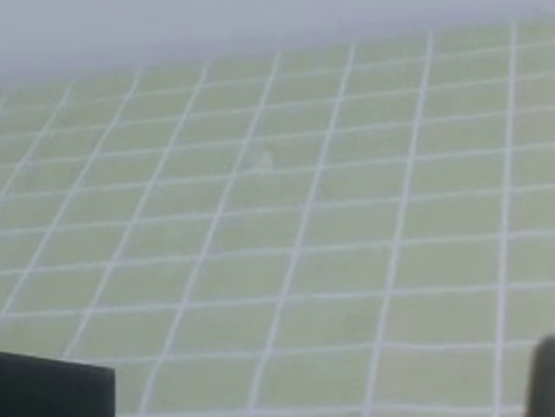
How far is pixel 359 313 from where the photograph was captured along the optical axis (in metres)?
0.584

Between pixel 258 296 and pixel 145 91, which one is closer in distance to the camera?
pixel 258 296

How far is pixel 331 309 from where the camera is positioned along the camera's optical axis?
1.941 ft

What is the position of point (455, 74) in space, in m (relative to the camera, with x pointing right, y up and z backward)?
(0.105, 0.080, -0.776)

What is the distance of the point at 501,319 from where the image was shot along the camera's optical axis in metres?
0.561

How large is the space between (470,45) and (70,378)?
47.2 cm

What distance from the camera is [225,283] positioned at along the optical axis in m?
0.627

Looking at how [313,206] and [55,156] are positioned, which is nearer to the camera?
[313,206]

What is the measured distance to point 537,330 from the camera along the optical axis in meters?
0.549

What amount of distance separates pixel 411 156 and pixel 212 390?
0.686 feet

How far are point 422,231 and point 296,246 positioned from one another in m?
0.062

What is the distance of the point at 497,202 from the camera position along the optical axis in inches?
25.38

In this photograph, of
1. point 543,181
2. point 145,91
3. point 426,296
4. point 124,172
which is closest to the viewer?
point 426,296

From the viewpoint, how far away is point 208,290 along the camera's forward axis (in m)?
0.627

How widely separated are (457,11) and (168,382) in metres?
0.335

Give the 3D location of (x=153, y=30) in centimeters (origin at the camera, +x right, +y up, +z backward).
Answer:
(-8.0, 11.6, -82.4)

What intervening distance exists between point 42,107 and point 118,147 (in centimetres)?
9.4

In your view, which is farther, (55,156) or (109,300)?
(55,156)

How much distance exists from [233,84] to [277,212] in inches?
7.05

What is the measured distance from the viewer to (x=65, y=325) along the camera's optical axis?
62.3cm

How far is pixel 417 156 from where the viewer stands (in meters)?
0.701

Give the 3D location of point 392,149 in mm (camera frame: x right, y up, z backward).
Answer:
(63, 32, -713)

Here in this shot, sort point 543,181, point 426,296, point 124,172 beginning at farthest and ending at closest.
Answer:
point 124,172, point 543,181, point 426,296
